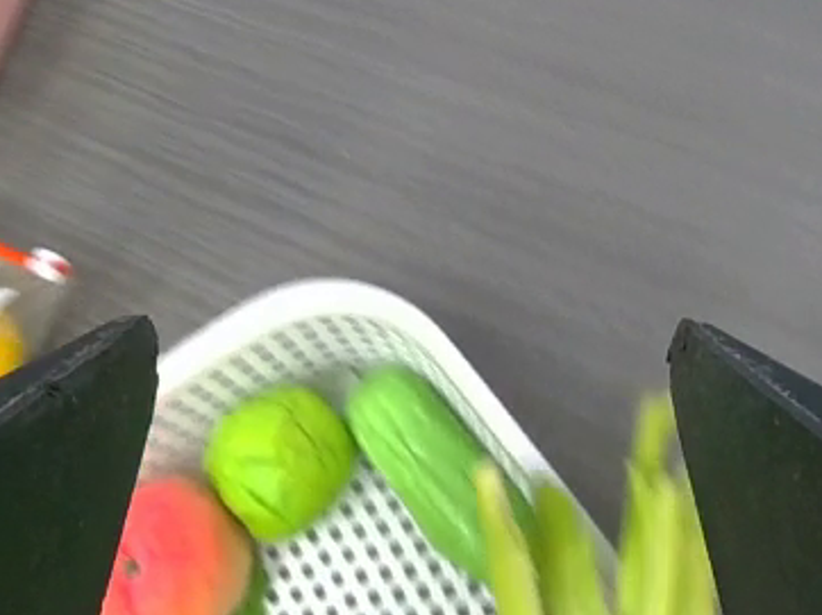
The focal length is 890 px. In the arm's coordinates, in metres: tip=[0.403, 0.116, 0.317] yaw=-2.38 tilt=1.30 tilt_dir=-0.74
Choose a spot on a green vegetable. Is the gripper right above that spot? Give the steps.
Green vegetable: pixel (409, 432)
Where the gripper would land: (546, 496)
Error right in the picture ≈ -0.064 m
Error up in the picture ≈ 0.035 m
Picture right, in the arm's axes = (cos(yaw), sin(yaw)) = (cos(-2.38), sin(-2.38)) = (-0.724, -0.690)
Picture up, in the arm's axes = (-sin(yaw), cos(yaw)) = (0.690, -0.724)
Move = error right × picture right + error up × picture up = -0.064 × (-0.724, -0.690) + 0.035 × (0.690, -0.724) = (0.070, 0.019) m
New position = tip + move = (0.403, 0.116) + (0.070, 0.019) = (0.473, 0.135) m
Length of the move = √(0.070² + 0.019²) = 0.073 m
Lined up (within 0.02 m)? 0.073 ≥ 0.02, so no
